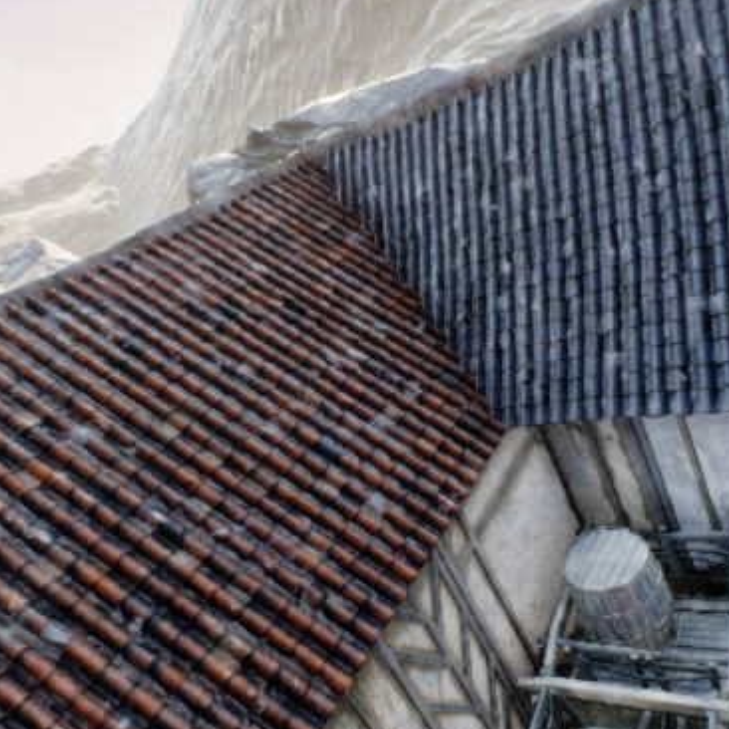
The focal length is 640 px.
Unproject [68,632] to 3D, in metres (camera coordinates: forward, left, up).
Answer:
(4.28, 1.83, -1.69)

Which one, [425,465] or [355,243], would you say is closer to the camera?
[425,465]

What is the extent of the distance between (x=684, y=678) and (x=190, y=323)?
556 cm

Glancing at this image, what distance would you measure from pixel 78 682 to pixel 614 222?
540cm

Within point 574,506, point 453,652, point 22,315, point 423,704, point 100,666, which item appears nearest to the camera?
point 100,666

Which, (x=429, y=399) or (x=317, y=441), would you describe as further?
(x=429, y=399)

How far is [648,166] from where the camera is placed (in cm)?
546

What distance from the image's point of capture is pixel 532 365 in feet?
19.9

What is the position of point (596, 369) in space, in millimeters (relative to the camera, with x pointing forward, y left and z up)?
(5578, -2126, -44)

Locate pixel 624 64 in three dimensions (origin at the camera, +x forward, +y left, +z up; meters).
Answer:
(5.73, -2.46, 2.83)

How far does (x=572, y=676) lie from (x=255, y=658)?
13.4 feet

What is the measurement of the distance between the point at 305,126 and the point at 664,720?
22.6 metres

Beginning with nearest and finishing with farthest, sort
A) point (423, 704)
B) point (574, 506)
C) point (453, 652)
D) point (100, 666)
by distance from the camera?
point (100, 666) < point (423, 704) < point (453, 652) < point (574, 506)

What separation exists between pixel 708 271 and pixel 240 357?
13.9 feet

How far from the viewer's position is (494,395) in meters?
6.29

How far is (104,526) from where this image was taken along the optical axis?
4824mm

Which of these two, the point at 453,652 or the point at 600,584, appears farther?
the point at 600,584

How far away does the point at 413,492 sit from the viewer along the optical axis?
216 inches

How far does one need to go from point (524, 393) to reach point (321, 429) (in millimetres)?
1971

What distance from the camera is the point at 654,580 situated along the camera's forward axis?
20.1 ft

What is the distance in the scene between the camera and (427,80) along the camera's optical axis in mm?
23356

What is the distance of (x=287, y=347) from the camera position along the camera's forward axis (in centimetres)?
633

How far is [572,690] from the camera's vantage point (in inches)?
218
